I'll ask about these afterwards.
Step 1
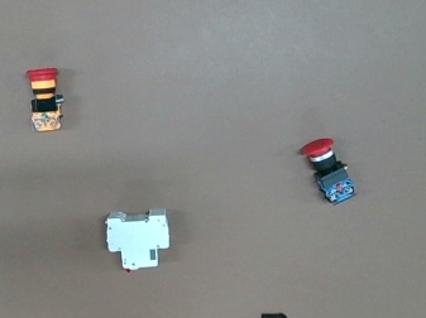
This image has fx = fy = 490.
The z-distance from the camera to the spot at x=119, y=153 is 24.7 inches.
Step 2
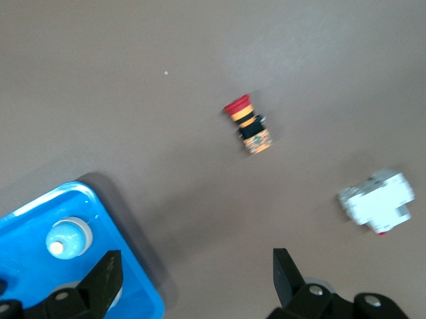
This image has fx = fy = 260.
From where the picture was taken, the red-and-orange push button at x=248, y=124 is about 13.7 inches away.
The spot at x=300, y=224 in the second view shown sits 15.6 inches from the camera.
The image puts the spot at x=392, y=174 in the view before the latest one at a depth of 26.1 inches.
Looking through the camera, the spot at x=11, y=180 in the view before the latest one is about 24.4 inches away.
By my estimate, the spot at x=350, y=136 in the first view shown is 25.6 inches from the camera.
